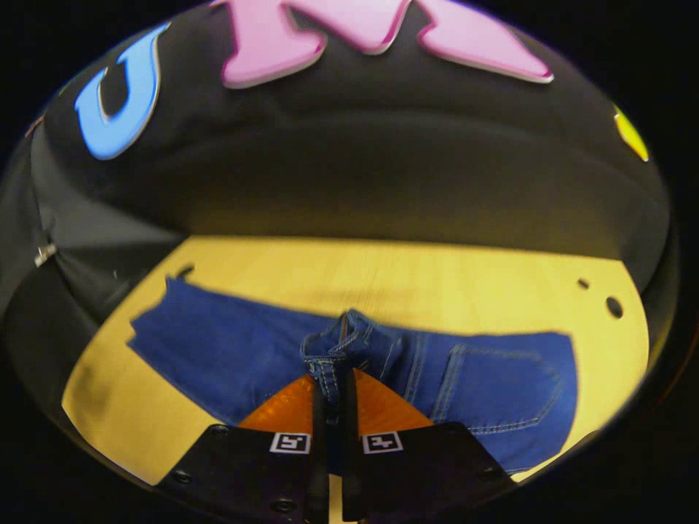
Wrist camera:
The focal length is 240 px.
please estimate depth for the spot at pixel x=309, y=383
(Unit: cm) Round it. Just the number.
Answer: 12
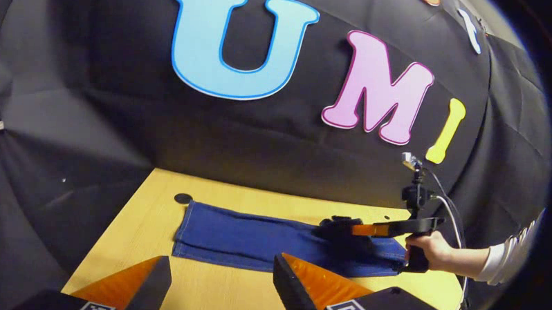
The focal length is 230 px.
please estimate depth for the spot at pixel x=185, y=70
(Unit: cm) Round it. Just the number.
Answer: 42
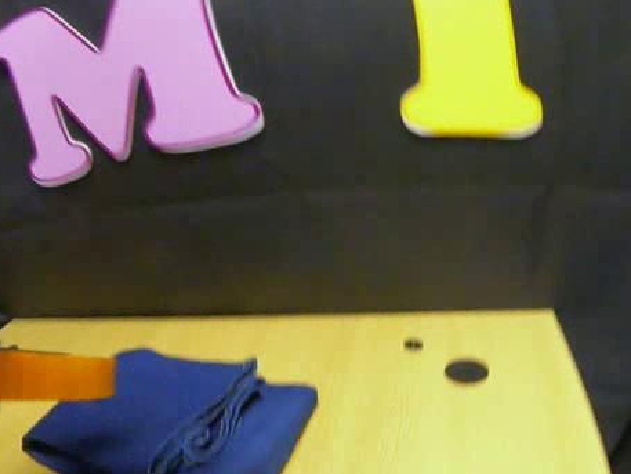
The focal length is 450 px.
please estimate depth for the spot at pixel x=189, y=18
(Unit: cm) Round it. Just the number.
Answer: 45
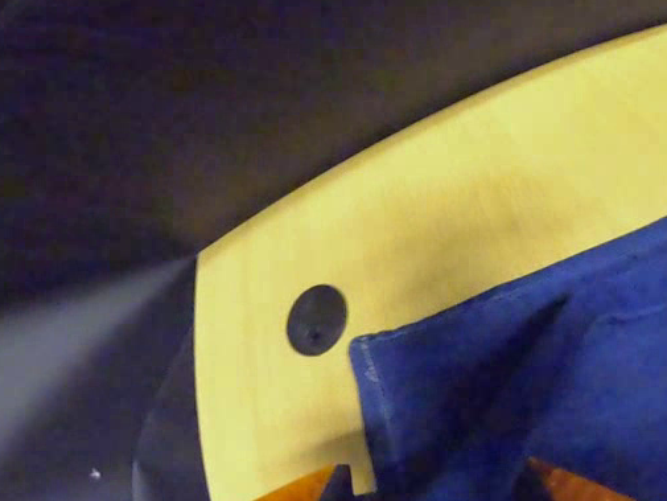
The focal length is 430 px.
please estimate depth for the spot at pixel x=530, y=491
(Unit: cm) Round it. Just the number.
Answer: 10
